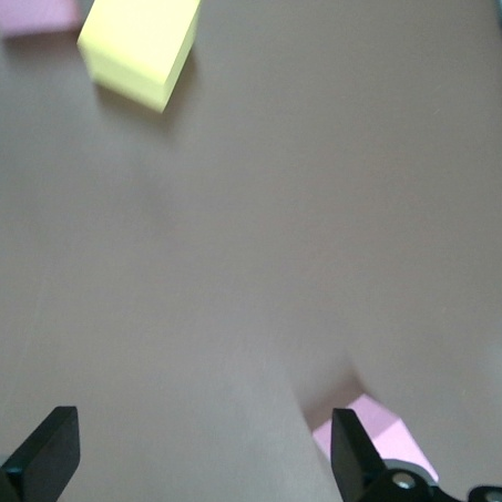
Input: Left or right of the claw is the yellow block at pixel [135, 43]? Reply in plain English.
Output: From what I can see, left.
Input: left or right of the jaws: the pink block at pixel [14, 17]
Reply in plain English.
Output: Looks like left.
Input: Guess how far the pink block at pixel [14, 17] is from the lens. Reply in plain English.
Output: About 30.3 centimeters from the camera.
